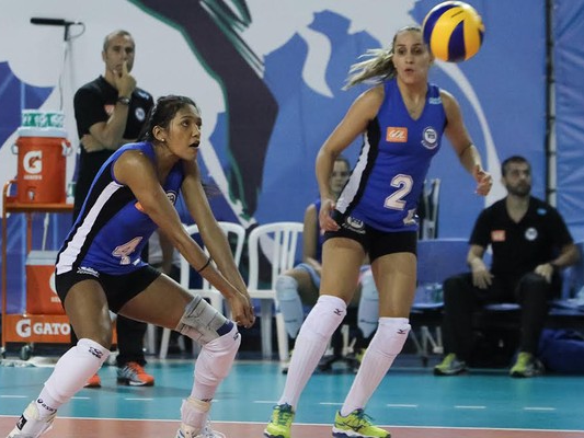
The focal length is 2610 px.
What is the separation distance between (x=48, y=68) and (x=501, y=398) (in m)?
7.62

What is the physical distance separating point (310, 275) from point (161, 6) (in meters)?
3.53

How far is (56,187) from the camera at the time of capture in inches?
758

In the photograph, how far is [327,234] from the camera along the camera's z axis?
11417mm

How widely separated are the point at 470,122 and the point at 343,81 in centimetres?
108

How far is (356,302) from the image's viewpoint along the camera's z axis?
18710 millimetres

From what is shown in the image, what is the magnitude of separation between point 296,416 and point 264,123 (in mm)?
8500

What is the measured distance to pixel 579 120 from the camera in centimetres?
2022

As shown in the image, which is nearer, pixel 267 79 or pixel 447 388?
pixel 447 388

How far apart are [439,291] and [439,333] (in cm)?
144

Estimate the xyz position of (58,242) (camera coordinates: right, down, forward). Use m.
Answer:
(-1.91, 0.19, 21.42)

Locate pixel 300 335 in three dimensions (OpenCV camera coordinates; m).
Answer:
(0.04, 0.49, 11.06)

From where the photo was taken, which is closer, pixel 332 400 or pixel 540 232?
pixel 332 400

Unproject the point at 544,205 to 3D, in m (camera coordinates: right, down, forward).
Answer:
(1.79, -0.10, 18.59)

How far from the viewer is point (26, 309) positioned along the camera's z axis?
19446 millimetres

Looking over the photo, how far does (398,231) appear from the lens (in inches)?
446

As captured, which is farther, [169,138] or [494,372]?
[494,372]

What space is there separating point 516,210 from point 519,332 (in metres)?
0.86

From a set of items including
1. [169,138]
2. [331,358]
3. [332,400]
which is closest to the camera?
[169,138]

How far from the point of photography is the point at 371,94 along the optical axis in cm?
1143

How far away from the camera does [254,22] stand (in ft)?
69.4

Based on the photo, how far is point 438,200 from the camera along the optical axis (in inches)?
810

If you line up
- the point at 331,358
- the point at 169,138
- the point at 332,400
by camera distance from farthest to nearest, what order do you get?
the point at 331,358 → the point at 332,400 → the point at 169,138
